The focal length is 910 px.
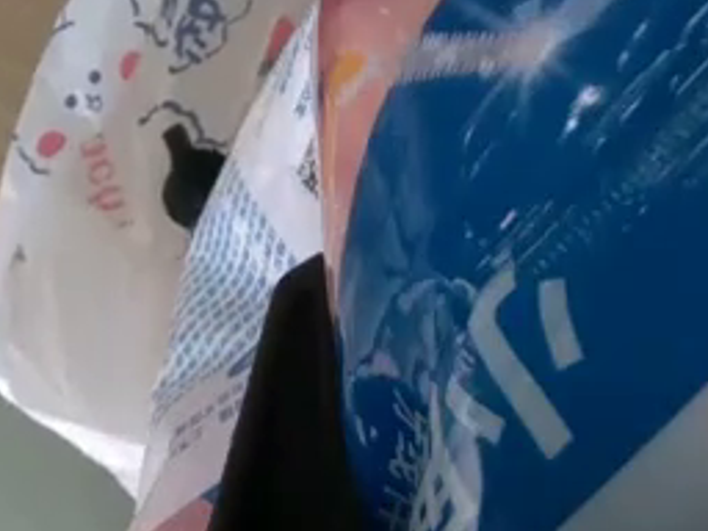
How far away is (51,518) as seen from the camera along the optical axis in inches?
54.49

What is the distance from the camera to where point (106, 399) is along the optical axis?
0.336 meters

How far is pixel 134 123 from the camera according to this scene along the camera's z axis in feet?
1.305

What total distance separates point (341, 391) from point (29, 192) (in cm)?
27.7

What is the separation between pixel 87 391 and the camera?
0.337 metres

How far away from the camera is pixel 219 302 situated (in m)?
0.134

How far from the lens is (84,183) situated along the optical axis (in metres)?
0.374

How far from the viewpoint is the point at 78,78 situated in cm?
33.7

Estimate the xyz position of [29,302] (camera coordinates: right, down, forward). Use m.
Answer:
(-0.129, 0.015, 0.351)

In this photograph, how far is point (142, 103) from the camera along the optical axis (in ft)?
1.323

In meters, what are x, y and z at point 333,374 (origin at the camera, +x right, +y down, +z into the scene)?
(-0.002, 0.011, 0.090)

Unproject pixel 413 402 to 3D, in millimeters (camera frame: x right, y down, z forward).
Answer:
(5, 12, 78)

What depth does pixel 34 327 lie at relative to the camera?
1.145 ft

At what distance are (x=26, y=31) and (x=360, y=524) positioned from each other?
612 mm
